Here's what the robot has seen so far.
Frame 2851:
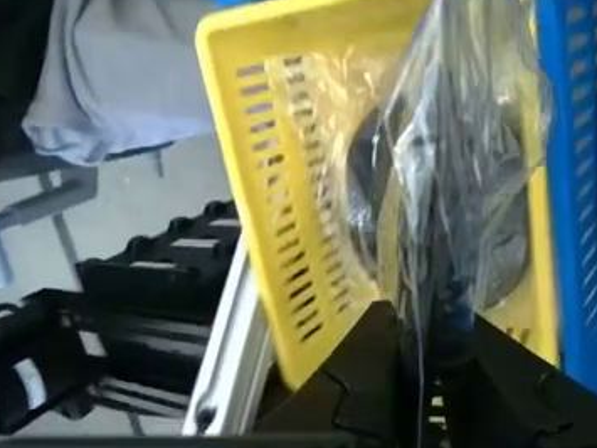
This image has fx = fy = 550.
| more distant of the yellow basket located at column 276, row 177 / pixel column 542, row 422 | the yellow basket located at column 276, row 177 |
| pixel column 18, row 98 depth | 64.4 centimetres |
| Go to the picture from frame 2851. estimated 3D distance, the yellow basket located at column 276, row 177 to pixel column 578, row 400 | 16.6 centimetres |
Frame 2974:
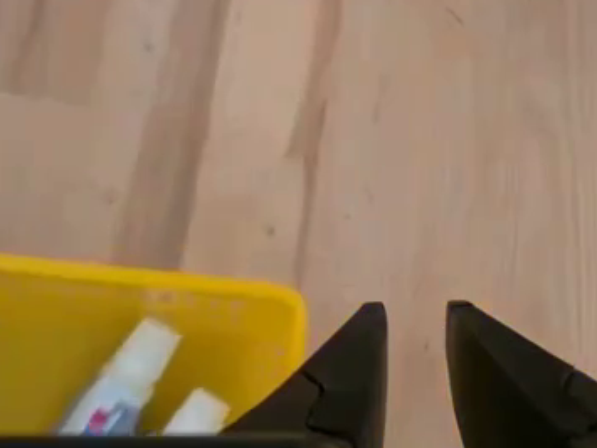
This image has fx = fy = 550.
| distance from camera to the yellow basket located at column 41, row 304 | 18.7 centimetres |
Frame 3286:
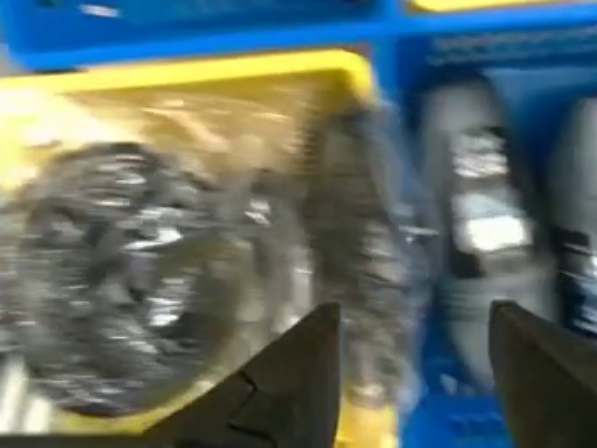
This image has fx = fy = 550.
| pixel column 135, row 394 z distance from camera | 17.7 centimetres |
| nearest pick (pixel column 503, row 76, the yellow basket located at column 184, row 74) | the yellow basket located at column 184, row 74 |
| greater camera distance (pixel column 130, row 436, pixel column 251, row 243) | pixel column 251, row 243 |
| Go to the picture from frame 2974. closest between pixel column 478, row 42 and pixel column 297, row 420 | pixel column 297, row 420 |
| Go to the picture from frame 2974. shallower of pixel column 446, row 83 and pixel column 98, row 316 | pixel column 98, row 316 |
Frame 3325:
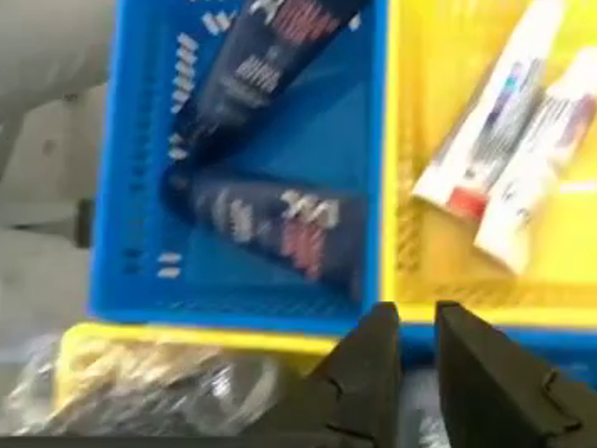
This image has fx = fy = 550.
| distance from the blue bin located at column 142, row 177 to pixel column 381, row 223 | 11.0 centimetres |
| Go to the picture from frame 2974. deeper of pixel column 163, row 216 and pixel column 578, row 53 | pixel column 578, row 53 |
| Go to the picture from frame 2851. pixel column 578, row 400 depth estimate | 6.2 centimetres |
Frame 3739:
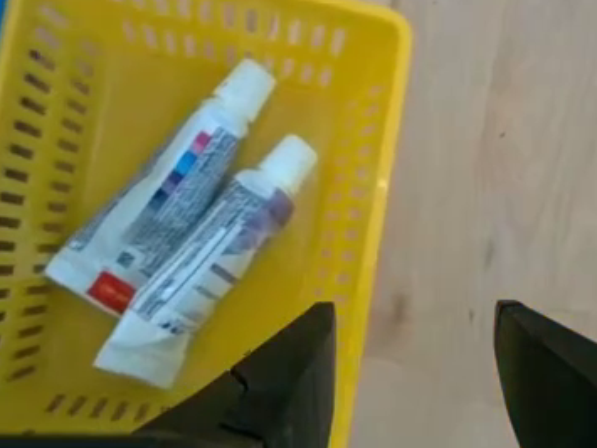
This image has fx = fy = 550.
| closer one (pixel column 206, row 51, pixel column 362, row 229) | pixel column 362, row 229 |
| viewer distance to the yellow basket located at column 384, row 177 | 16.0 centimetres |
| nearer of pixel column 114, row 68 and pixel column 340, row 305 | pixel column 340, row 305 |
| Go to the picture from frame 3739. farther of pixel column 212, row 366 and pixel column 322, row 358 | pixel column 212, row 366 |
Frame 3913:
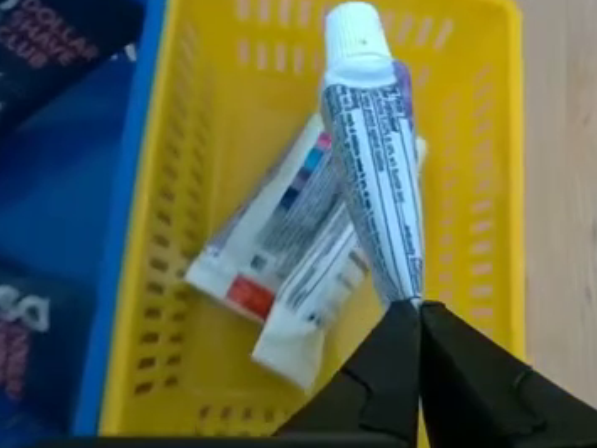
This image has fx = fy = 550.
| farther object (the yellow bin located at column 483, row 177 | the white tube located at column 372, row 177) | the yellow bin |
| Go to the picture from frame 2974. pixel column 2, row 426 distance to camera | 19.7 centimetres |
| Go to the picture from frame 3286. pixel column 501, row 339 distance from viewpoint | 9.4 centimetres |
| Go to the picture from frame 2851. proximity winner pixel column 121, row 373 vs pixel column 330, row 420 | pixel column 330, row 420 |
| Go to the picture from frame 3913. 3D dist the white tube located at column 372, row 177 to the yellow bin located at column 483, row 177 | 7.2 centimetres |
